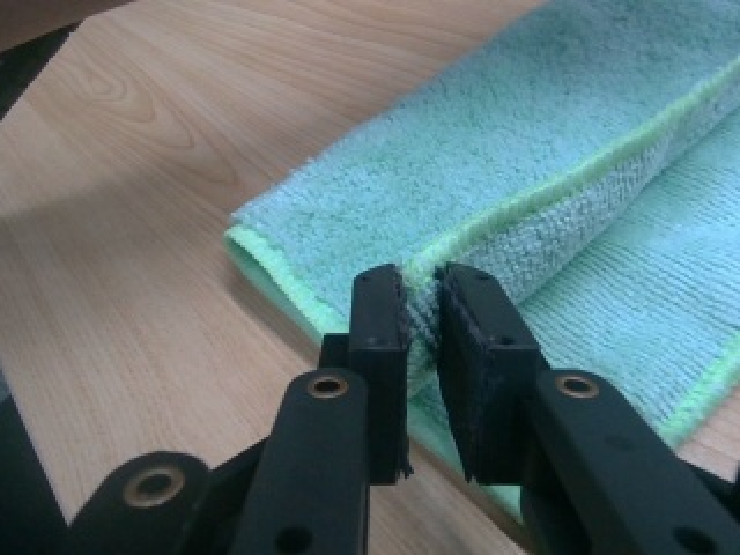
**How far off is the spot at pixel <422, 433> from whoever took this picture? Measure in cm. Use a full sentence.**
In camera coordinates, the spot at pixel <422, 433> has a depth of 9.9 cm.

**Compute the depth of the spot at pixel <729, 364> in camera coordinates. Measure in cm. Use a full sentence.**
From the lens, the spot at pixel <729, 364> is about 11.5 cm away.

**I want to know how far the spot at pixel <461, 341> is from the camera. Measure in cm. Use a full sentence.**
Relative to the camera, the spot at pixel <461, 341> sits at a depth of 8.2 cm.

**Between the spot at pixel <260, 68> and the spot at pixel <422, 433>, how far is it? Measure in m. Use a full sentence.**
The actual distance between the spot at pixel <422, 433> and the spot at pixel <260, 68> is close to 0.218 m.

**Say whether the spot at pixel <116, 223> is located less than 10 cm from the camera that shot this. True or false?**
False.

